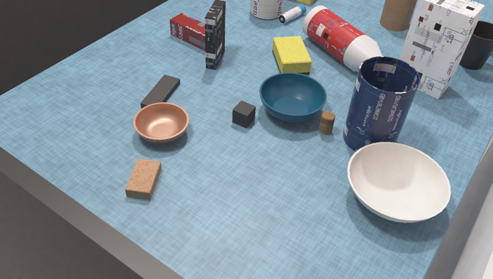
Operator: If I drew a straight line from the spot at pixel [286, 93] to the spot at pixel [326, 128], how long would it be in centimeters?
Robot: 11.4
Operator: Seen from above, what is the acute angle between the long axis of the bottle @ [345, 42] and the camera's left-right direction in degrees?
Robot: 56
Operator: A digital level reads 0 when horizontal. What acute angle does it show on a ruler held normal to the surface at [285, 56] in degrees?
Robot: 89
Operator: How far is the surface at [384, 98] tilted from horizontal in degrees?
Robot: 90
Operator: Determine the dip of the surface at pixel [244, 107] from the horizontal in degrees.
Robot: 0
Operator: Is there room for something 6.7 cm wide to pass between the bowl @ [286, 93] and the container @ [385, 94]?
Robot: no
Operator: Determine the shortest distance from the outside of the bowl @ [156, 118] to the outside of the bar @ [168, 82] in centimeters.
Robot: 1.0
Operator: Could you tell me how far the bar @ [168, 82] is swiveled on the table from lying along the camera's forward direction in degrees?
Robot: 18
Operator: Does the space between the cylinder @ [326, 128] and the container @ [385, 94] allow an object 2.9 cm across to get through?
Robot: no
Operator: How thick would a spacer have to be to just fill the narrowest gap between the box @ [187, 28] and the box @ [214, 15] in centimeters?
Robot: 0.9
